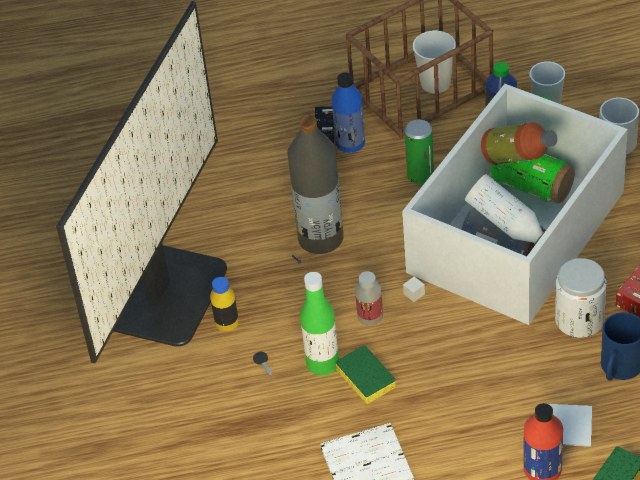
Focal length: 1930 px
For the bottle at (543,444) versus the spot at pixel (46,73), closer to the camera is the bottle at (543,444).
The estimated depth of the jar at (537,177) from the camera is 3.67 m.
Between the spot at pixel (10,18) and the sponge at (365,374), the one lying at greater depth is the spot at pixel (10,18).
